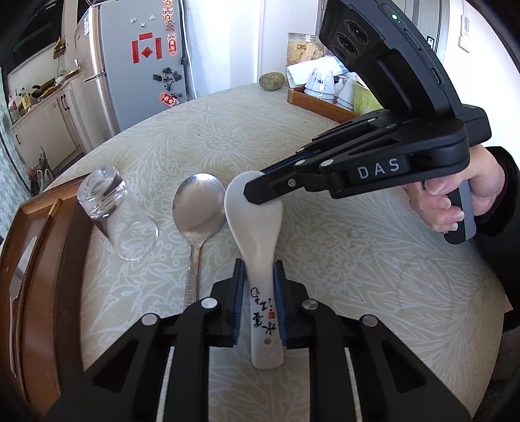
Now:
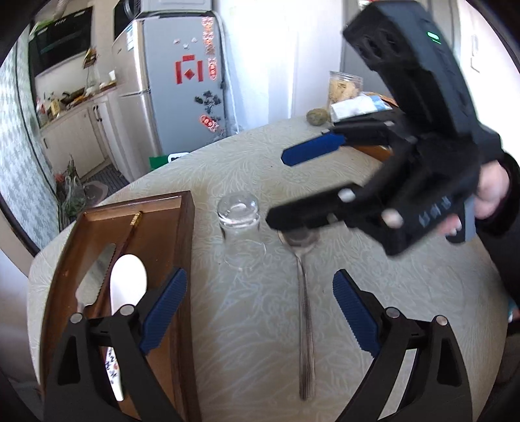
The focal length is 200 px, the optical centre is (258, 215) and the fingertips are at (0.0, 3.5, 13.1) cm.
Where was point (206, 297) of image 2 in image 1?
[93, 293]
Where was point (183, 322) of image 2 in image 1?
[59, 322]
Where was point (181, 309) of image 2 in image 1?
[58, 307]
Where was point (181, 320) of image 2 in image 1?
[56, 320]
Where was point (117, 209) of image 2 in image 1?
[41, 199]
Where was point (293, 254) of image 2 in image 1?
[188, 242]
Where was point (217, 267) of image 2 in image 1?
[107, 258]
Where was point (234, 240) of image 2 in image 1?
[131, 222]
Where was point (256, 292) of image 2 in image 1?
[138, 290]
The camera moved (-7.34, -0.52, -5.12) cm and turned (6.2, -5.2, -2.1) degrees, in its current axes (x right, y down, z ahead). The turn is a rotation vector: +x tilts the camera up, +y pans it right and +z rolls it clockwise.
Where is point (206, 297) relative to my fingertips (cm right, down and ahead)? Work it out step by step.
Same point in image 1: (93, 293)
Lens distortion: too large to triangulate
Estimated depth ≈ 16.0 cm
Right of the camera ≈ -4.5 cm
Down from the camera ≈ 7.2 cm
Offset = (right, down, depth) - fingertips = (-4.5, 7.2, 16.0) - (0.0, 3.5, 13.1) = (-4.5, 3.7, 2.9) cm
Between the fingers? no
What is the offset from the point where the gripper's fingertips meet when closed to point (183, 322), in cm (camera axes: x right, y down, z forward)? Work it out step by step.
Same point in image 1: (59, 322)
Lens distortion: too large to triangulate
Estimated depth ≈ 12.8 cm
Right of the camera ≈ -5.7 cm
Down from the camera ≈ 8.2 cm
Offset = (right, down, depth) - fingertips = (-5.7, 8.2, 12.8) - (0.0, 3.5, 13.1) = (-5.7, 4.7, -0.3) cm
Between the fingers? no
